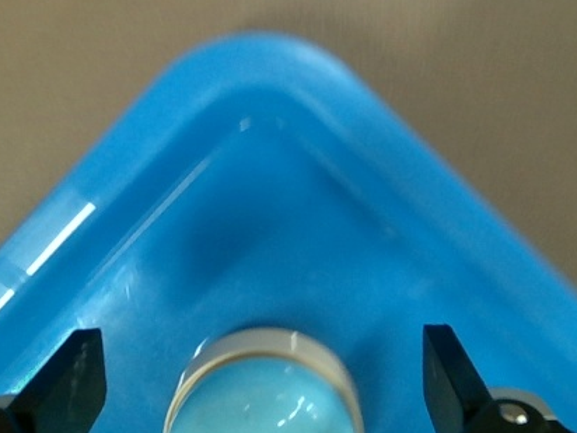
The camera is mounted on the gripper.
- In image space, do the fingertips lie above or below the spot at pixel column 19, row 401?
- above
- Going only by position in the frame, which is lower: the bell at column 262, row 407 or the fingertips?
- the bell at column 262, row 407
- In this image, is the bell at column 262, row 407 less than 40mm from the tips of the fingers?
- yep
